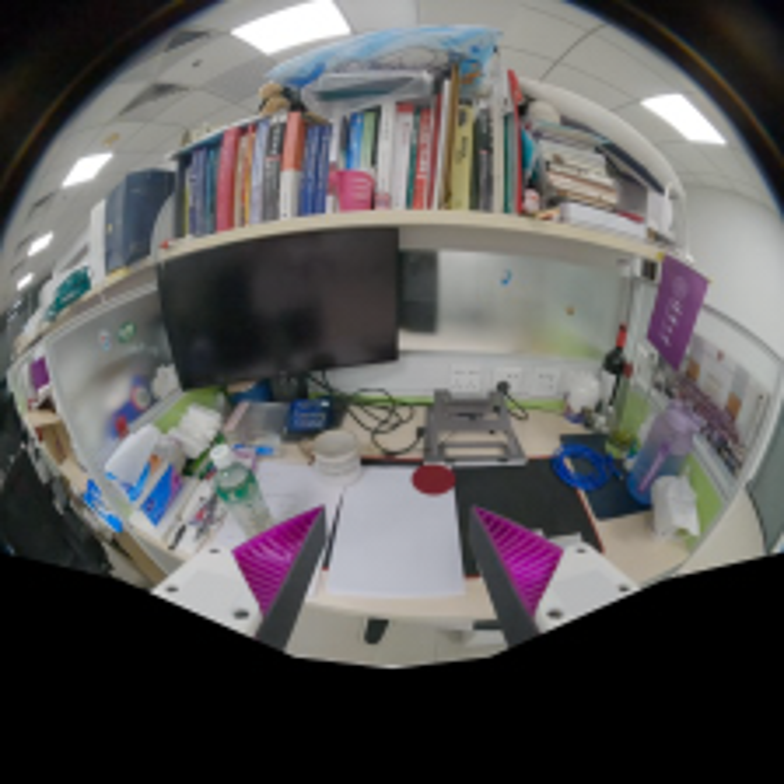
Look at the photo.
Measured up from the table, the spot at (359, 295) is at 318 mm.
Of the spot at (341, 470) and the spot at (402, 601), the spot at (402, 601) is lower.
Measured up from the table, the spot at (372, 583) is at 0 mm.
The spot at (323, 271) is 380 mm above the table.
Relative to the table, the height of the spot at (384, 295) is 314 mm.
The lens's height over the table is 442 mm.
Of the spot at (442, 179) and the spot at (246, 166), the spot at (442, 179) is lower.
